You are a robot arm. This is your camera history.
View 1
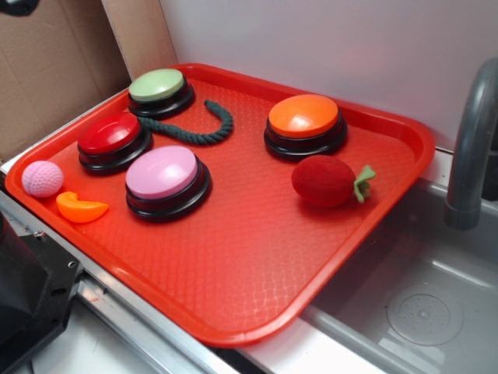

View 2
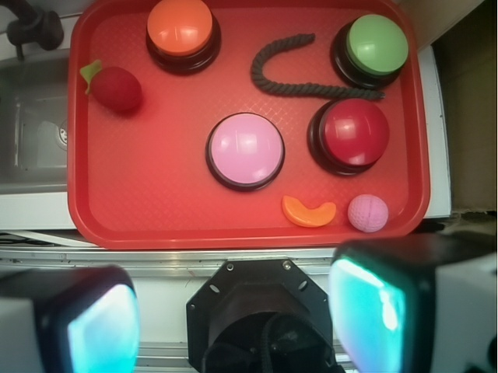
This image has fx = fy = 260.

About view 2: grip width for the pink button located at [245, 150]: 7.9cm
